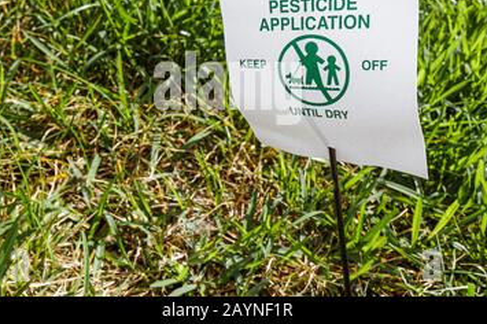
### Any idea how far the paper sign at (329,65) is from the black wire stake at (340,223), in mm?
112

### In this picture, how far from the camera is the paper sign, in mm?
662

